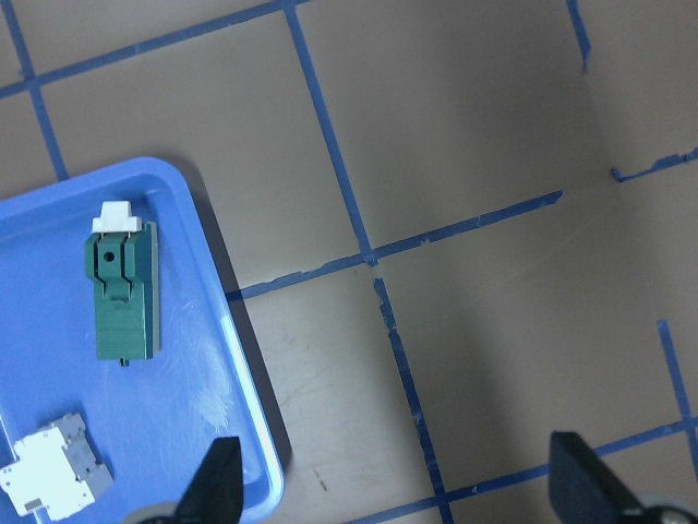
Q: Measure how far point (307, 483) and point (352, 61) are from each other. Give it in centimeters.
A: 38.5 centimeters
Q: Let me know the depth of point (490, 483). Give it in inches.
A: 18.5 inches
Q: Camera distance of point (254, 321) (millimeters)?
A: 458 millimeters
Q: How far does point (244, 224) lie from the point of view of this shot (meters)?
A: 0.454 meters
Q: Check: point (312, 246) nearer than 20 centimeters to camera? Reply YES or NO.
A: NO
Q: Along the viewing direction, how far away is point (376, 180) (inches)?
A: 17.9 inches
